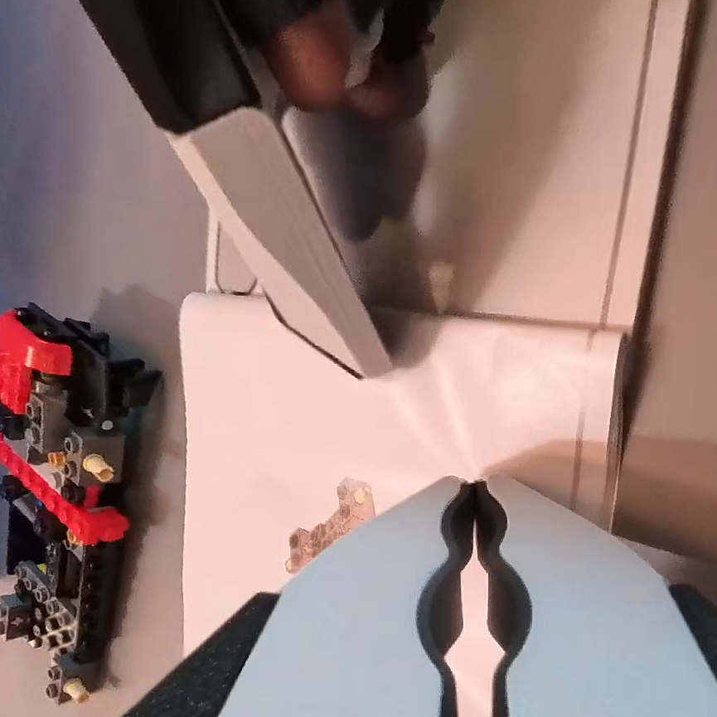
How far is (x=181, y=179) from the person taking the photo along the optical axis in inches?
8.78

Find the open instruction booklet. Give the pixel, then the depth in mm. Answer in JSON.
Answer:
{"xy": [267, 422], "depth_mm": 188}

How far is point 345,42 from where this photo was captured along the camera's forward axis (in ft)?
0.407

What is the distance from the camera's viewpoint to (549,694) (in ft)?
0.225

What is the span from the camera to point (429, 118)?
0.530 ft

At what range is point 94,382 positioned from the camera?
21.6 centimetres
